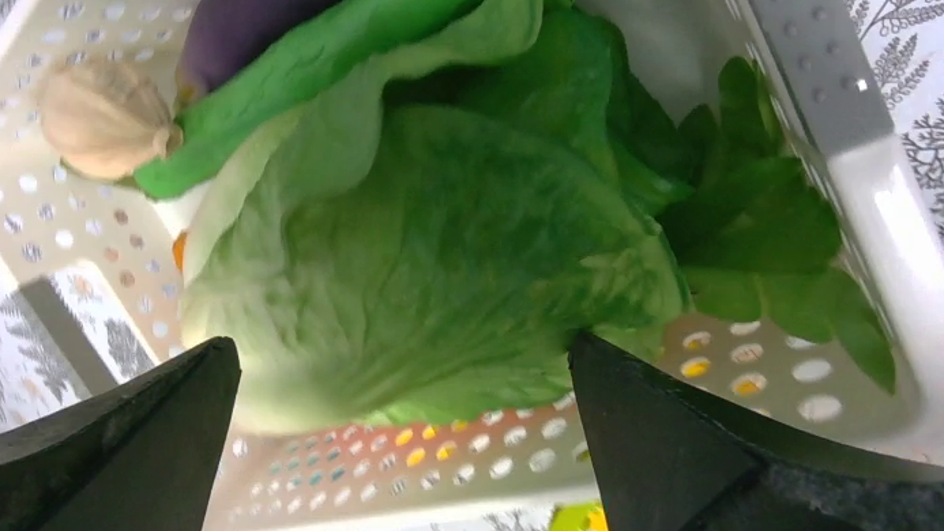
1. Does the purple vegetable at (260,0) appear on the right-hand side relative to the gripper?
no
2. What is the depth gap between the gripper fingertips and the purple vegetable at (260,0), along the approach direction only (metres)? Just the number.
0.107
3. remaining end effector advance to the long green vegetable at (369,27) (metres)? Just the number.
0.074
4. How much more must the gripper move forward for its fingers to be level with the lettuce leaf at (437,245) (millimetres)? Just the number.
8
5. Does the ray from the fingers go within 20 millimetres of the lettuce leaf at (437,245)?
no
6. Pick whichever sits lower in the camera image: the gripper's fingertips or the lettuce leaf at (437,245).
the gripper's fingertips
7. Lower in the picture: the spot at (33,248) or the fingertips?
the fingertips
